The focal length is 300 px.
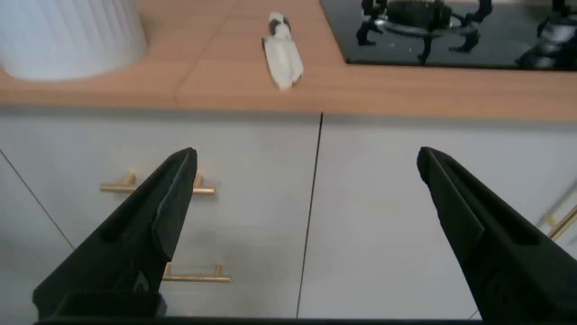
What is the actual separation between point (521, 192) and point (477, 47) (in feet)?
0.762

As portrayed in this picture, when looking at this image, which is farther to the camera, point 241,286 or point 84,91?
point 241,286

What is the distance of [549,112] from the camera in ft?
1.076

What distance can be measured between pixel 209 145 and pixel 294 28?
282 millimetres

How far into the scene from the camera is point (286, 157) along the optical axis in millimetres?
380

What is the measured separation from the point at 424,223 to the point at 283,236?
0.234m

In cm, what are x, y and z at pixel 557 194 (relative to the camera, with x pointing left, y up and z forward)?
(-40.4, -4.8, 43.0)

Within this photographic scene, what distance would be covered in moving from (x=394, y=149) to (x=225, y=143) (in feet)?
0.685

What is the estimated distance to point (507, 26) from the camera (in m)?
0.545

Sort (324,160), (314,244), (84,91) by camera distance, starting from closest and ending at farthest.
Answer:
(84,91) < (324,160) < (314,244)

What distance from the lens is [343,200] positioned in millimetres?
444

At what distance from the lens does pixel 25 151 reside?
14.26 inches

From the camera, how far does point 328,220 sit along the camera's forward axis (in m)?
0.477

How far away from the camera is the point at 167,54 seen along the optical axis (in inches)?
15.34

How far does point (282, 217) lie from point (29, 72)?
1.171 feet

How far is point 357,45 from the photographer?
1.423ft

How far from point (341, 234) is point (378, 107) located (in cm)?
25.6

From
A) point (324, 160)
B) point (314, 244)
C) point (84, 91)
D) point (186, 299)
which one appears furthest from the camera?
point (186, 299)

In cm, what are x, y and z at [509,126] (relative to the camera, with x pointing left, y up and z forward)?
(-26.8, 4.2, 34.6)

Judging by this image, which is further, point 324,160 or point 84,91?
point 324,160

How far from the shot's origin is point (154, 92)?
0.307m

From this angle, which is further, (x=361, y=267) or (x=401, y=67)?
(x=361, y=267)

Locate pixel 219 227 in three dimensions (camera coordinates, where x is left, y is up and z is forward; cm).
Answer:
(10.8, -10.7, 48.1)
